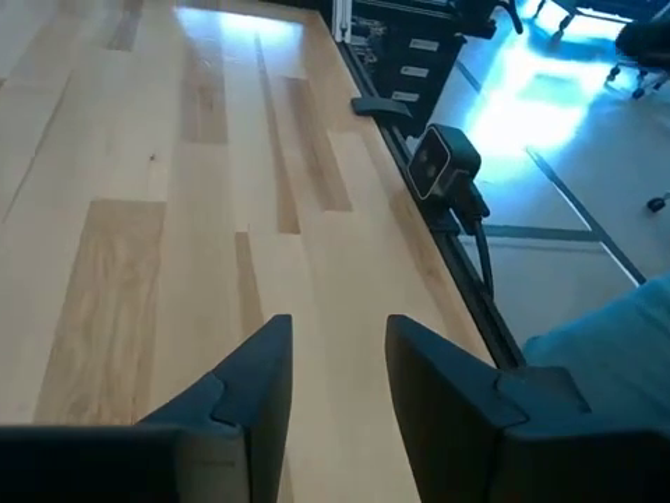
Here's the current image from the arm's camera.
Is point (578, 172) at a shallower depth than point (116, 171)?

nope

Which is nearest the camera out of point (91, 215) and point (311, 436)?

point (311, 436)

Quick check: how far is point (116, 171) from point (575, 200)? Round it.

84 inches

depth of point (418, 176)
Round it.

14 inches

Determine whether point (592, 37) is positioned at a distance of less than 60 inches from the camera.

nope

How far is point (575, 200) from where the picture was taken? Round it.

81 inches

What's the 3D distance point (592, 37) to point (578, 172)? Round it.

83 inches

